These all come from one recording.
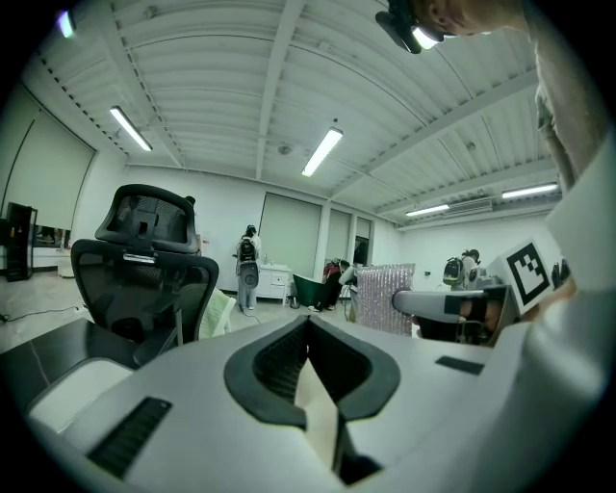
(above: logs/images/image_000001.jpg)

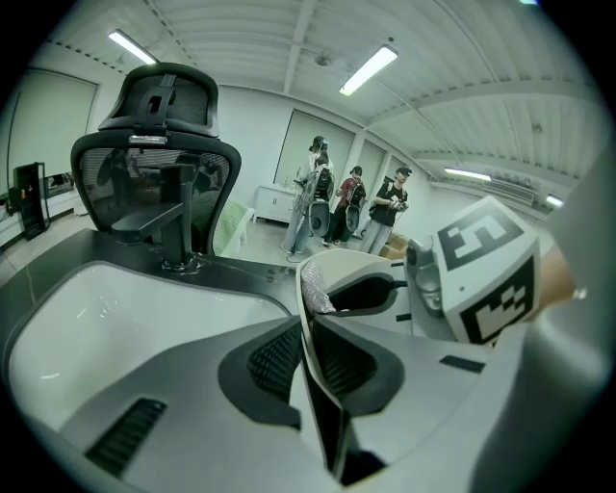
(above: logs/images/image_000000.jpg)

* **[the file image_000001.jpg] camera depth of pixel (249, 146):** 2.3 m
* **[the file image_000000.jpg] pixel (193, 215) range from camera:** 0.4 m
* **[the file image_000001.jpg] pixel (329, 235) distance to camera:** 4.0 m
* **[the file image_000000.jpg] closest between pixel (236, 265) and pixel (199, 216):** pixel (236, 265)
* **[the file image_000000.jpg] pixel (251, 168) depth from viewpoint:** 2.8 m
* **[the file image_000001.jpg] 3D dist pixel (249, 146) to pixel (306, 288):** 3.0 m
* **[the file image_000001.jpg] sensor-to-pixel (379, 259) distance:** 4.4 m
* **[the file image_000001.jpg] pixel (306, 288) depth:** 3.0 m
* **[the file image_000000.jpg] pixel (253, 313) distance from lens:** 0.2 m
